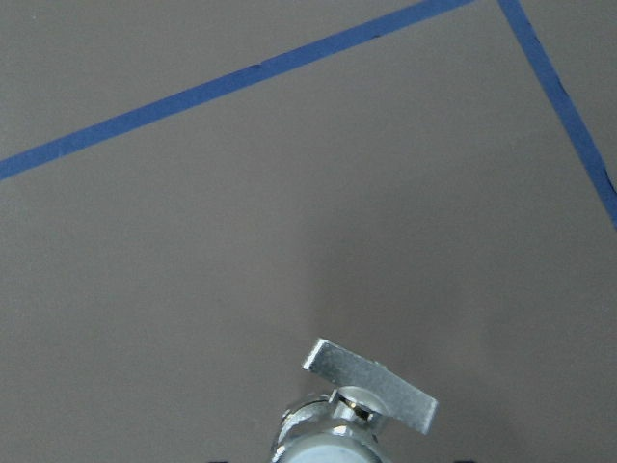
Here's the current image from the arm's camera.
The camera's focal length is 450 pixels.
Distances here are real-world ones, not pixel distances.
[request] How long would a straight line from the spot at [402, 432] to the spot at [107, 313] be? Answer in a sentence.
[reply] The distance separating the spot at [402, 432] and the spot at [107, 313] is roughly 152 mm.
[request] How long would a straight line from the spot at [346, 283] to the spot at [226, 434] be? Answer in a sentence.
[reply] The distance separating the spot at [346, 283] and the spot at [226, 434] is roughly 91 mm.
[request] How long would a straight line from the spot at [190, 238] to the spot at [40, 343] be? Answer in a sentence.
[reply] The distance separating the spot at [190, 238] and the spot at [40, 343] is roughly 89 mm.
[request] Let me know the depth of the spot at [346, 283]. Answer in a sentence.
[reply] The distance from the camera to the spot at [346, 283] is 217 mm.
